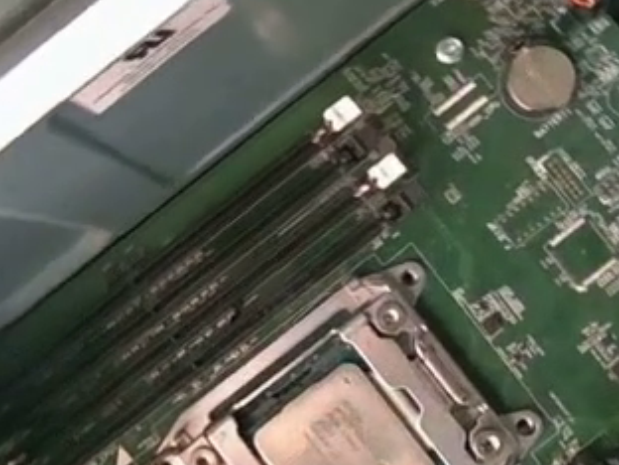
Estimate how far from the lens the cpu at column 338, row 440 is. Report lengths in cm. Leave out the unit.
22.8

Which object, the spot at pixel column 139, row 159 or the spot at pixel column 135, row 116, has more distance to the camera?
spot at pixel column 139, row 159

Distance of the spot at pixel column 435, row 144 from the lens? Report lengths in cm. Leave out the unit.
23.9

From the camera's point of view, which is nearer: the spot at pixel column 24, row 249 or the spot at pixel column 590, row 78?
spot at pixel column 24, row 249

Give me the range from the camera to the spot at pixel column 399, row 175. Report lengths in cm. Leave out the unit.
22.9

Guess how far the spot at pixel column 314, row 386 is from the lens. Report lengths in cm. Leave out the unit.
22.9

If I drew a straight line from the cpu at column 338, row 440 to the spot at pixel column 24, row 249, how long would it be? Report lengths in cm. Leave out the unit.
10.3

